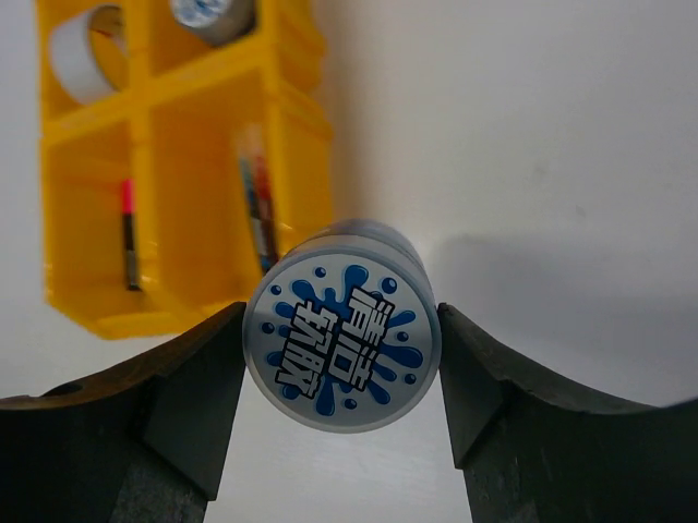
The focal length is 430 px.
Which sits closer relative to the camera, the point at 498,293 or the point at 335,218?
the point at 498,293

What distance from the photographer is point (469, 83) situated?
29.4 cm

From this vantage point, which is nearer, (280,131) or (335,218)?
(280,131)

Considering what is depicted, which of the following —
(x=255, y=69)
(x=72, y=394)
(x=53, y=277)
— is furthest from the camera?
(x=53, y=277)

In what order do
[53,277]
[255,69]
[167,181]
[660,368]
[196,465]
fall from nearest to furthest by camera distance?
[196,465] < [660,368] < [255,69] < [167,181] < [53,277]

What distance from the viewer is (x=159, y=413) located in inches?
3.18

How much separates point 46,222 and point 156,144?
12.7cm

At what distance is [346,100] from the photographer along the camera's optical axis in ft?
1.088

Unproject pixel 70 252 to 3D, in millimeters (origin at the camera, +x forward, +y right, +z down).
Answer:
(354, -241, -5)

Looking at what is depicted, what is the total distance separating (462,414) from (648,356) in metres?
0.199

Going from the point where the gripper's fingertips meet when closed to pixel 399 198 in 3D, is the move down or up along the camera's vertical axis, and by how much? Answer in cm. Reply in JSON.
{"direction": "up", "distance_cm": 6.2}

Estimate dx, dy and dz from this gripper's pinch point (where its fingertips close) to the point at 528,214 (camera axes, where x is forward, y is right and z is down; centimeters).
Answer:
(12.6, 11.5, -4.8)

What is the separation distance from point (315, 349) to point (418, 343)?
3.1 centimetres

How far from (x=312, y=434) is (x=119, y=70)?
1.085 feet

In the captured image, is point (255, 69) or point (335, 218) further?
point (335, 218)

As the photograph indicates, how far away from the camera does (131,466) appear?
7.1 centimetres

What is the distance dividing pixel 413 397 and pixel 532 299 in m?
0.170

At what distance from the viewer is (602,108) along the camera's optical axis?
261 mm

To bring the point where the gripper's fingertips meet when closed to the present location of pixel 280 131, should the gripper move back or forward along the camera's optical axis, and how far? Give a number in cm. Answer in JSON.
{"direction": "forward", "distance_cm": 11.6}

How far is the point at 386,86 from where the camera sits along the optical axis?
0.319m

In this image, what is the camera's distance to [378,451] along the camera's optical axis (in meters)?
0.309

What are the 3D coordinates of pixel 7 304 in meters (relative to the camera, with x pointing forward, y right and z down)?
(0.498, -0.414, 0.054)

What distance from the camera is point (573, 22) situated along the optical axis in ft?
0.885

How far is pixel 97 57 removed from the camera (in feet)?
1.094

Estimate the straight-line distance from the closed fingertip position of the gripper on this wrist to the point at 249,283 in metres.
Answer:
0.223

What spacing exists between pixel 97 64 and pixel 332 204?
216mm

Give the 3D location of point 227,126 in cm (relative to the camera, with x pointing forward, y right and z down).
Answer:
(34.0, -10.5, -10.5)
